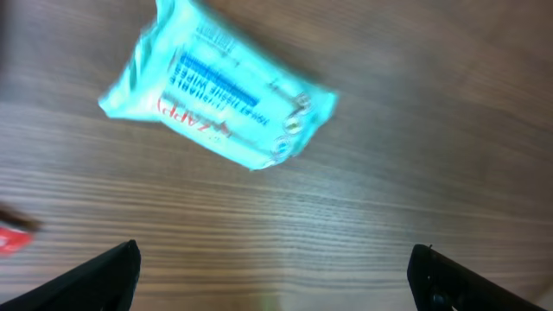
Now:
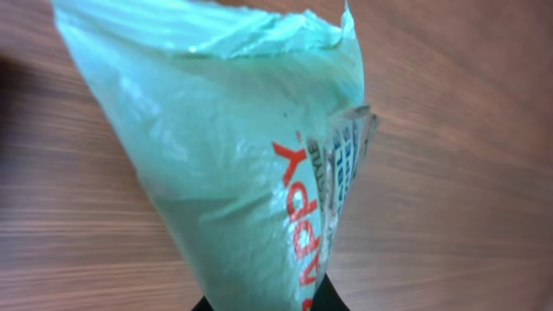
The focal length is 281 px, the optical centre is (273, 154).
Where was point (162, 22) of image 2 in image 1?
out of view
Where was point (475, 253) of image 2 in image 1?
[436, 191]
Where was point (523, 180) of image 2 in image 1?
[498, 124]
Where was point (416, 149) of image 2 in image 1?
[342, 65]
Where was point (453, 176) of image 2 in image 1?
[394, 101]
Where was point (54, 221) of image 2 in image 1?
[29, 73]
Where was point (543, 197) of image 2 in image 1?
[532, 149]
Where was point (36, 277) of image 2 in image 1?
[24, 111]
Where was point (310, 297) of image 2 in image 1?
on the gripper
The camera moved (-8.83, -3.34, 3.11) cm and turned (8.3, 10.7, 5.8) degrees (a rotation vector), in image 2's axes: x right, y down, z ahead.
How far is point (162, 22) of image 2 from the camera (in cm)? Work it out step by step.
In image 1: out of view, so can't triangulate
Estimated depth: about 9.3 cm
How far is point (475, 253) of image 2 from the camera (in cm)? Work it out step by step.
In image 1: (436, 191)
Lens distortion: small
Corrected for the turn = (436, 191) rotated by (-8.3, -10.7, -5.8) degrees = (380, 215)
Shift in x = 380 - 475 = -95 px
Pixels from centre = 380 - 273 = 107 px
Depth = (focal length * move right - pixels from centre * move ahead) / shift = (281 * (-8.83) - 107 * 3.11) / (-95) = (-2481.23 - 332.77) / (-95) = -2814 / (-95) = 29.6 cm
